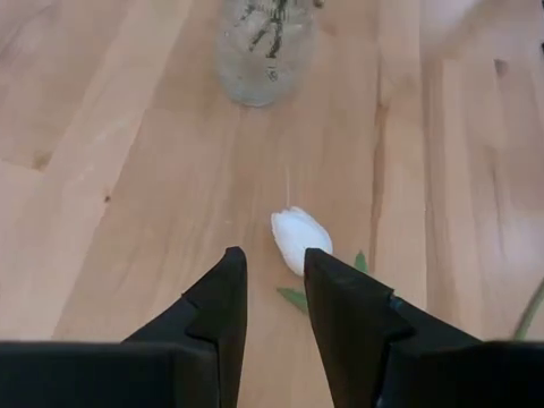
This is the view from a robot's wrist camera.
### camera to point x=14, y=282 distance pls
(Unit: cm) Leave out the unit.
20.0

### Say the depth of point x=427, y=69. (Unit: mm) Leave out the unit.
397

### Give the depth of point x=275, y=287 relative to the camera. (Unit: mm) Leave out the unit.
248

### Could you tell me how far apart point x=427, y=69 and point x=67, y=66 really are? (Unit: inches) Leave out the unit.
13.6

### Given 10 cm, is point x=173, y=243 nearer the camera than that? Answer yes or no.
no

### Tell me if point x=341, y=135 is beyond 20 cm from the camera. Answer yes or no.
yes

